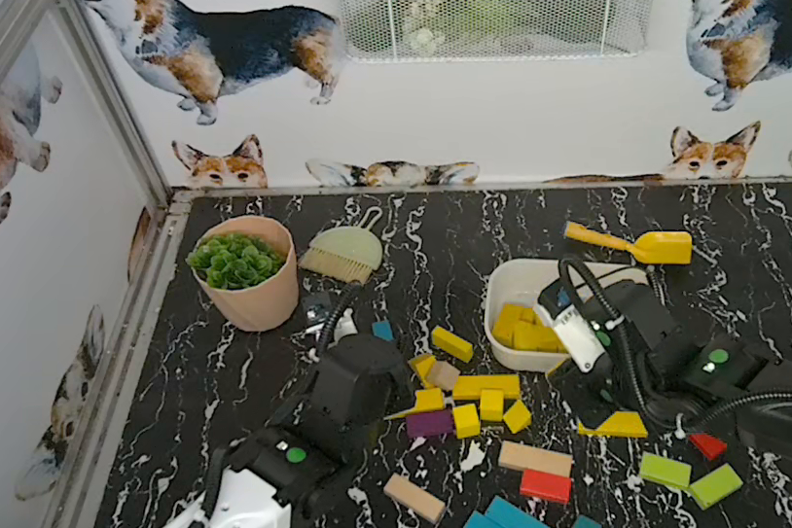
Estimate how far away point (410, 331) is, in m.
1.057
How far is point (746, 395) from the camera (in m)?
0.569
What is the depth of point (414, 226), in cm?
118.8
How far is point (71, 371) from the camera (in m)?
1.005
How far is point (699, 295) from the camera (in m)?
1.104
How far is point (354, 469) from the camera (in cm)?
61.3
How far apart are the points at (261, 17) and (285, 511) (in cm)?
72.1
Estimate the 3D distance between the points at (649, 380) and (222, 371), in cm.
64.8
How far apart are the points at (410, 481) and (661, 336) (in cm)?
42.3
